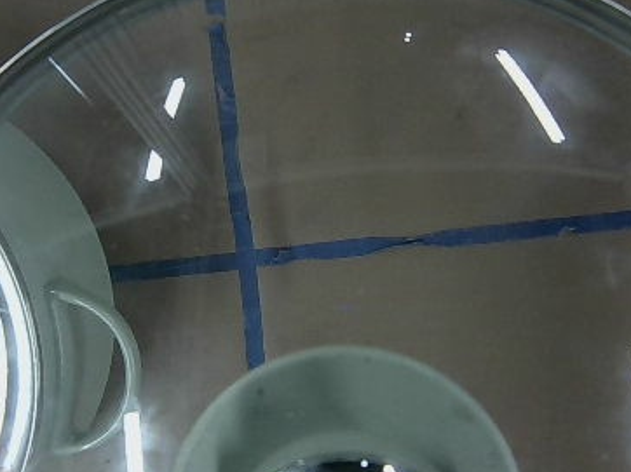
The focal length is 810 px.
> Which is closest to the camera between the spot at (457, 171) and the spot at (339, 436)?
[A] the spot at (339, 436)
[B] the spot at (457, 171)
A
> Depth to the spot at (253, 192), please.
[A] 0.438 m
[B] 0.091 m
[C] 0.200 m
A
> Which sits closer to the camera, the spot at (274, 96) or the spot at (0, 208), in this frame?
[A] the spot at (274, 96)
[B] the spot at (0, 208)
B
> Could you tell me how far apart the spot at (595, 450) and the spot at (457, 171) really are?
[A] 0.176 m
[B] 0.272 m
A
